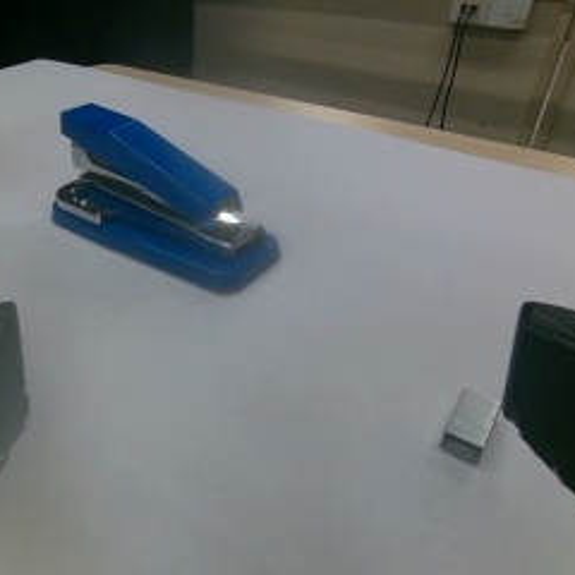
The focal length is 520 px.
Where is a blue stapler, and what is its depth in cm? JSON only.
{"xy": [149, 204], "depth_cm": 27.0}
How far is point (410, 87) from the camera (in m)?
1.394
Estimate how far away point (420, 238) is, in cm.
28.4
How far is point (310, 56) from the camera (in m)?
1.483
